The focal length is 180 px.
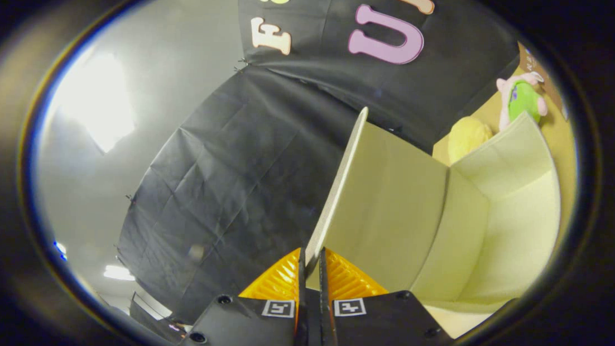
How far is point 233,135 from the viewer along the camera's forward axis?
83.8cm

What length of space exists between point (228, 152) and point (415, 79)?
92.8cm

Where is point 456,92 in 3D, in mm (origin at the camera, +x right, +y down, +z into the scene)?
(611, -394, 495)

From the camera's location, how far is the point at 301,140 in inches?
32.45

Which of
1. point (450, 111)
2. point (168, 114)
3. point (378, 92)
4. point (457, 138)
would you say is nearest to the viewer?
point (457, 138)

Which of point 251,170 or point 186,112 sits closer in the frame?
point 251,170

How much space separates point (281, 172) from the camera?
0.777 metres

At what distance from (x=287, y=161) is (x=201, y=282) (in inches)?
30.78

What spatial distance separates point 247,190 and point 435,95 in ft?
3.098

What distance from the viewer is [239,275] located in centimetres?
61.8

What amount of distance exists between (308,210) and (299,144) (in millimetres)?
333

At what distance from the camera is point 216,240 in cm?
67.1

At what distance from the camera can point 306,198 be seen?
2.425 feet

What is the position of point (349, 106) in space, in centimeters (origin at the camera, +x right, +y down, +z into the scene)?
(21.6, -40.0, 88.1)

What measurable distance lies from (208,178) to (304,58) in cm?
85.3

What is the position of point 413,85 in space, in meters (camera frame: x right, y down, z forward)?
(0.454, -0.443, 0.615)

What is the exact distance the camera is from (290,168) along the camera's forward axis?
0.782 metres

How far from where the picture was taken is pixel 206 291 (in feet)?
1.888

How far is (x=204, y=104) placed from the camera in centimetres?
91.2

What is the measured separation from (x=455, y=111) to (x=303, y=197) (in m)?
0.808

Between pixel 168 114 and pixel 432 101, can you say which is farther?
pixel 168 114

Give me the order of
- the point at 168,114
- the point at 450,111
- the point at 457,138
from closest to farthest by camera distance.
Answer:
the point at 457,138, the point at 450,111, the point at 168,114

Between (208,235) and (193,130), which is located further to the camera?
(193,130)
